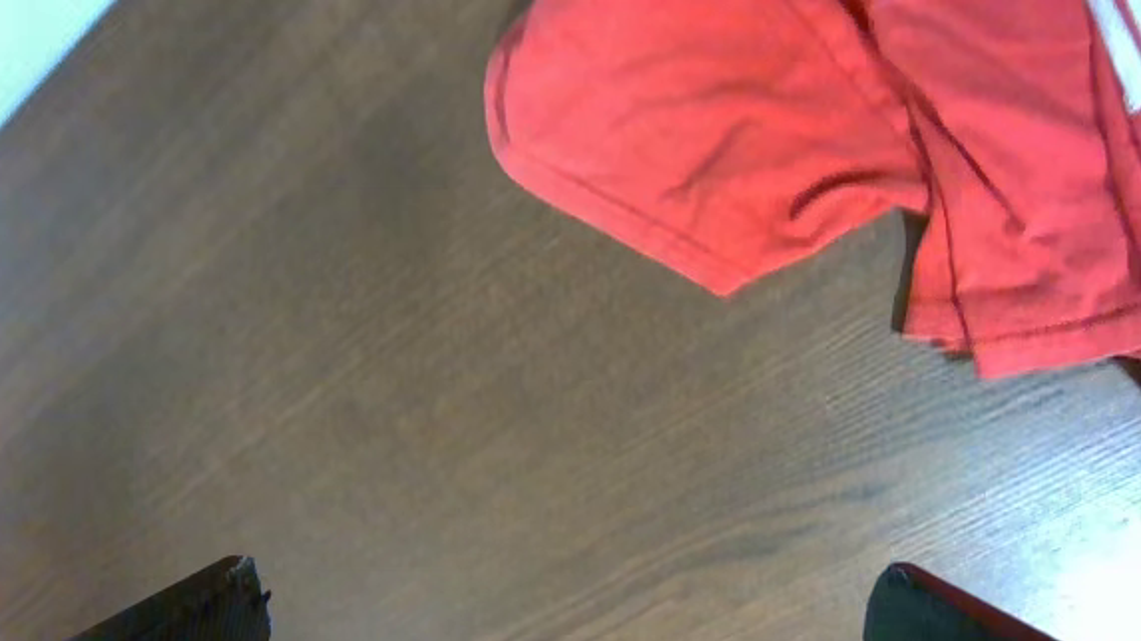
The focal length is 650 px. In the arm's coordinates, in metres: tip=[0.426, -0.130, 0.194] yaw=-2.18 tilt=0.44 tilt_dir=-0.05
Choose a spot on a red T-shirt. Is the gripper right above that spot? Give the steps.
Red T-shirt: at (723, 126)
Where the gripper would land: (677, 409)
Error right in the picture ≈ 0.018 m
Error up in the picture ≈ 0.123 m
Picture right, in the arm's axes = (cos(yaw), sin(yaw)) = (cos(-2.18), sin(-2.18)) = (-0.572, -0.820)
Picture up, in the arm's axes = (-sin(yaw), cos(yaw)) = (0.820, -0.572)
Move = error right · picture right + error up · picture up = 0.018 · (-0.572, -0.820) + 0.123 · (0.820, -0.572) = (0.091, -0.085) m
Goal = tip + move = (0.426, -0.130) + (0.091, -0.085) = (0.517, -0.215) m
Length of the move = √(0.091² + (-0.085)²) = 0.125 m
Lined up (within 0.02 m)? 0.125 ≥ 0.02, so no
